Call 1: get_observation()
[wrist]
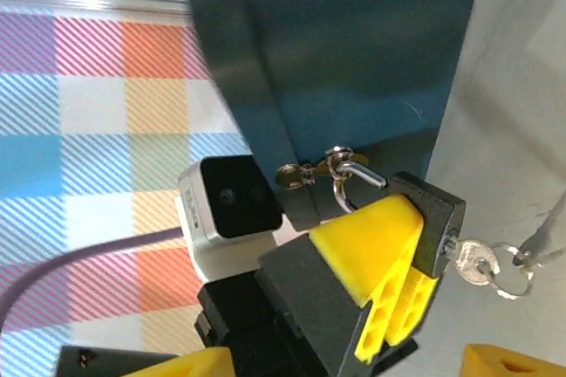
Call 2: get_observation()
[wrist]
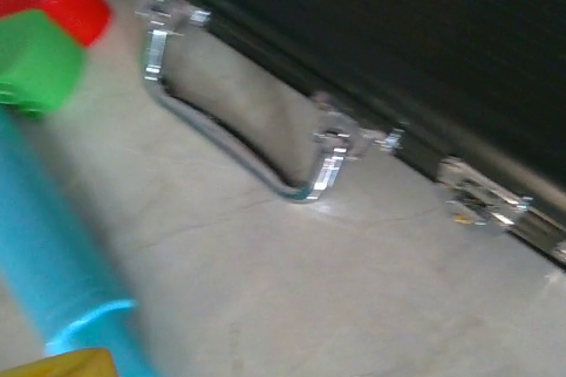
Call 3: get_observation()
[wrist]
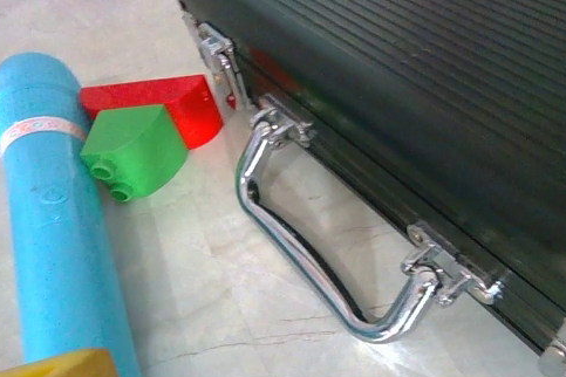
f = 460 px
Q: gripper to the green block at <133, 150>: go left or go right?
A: left
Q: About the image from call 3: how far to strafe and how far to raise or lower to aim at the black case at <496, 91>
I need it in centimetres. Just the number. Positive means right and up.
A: +5, +4
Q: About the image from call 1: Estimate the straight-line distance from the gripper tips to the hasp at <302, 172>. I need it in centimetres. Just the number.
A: 11
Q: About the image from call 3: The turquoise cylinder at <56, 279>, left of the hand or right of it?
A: left
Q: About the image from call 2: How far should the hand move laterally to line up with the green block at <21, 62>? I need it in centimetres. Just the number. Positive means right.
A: -13
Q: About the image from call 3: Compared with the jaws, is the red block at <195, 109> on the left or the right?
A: left
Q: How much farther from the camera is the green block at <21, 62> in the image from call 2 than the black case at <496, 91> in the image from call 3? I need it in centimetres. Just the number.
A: 5
